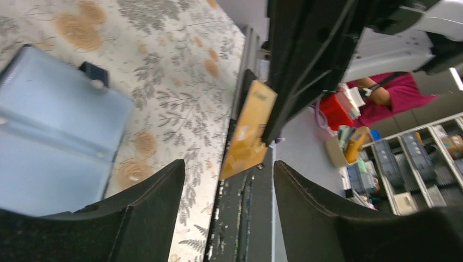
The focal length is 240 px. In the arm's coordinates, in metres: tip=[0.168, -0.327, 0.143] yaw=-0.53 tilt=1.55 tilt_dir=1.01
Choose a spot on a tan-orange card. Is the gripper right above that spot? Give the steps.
Tan-orange card: pixel (248, 148)
Spot straight below the gripper: (229, 162)
Offset right in the picture ≈ 0.001 m
Offset up in the picture ≈ 0.004 m
Picture right, in the arm's axes = (cos(yaw), sin(yaw)) = (cos(-0.53), sin(-0.53)) = (0.863, -0.506)
Picture up, in the arm's axes = (-sin(yaw), cos(yaw)) = (0.506, 0.863)
Move = offset right × picture right + offset up × picture up = 0.001 × (0.863, -0.506) + 0.004 × (0.506, 0.863) = (0.003, 0.003) m
Target = tip + move = (0.168, -0.327) + (0.003, 0.003) = (0.171, -0.324) m
Distance to move = √(0.003² + 0.003²) = 0.004 m
Lined up (within 0.02 m)? 0.004 < 0.02, so yes
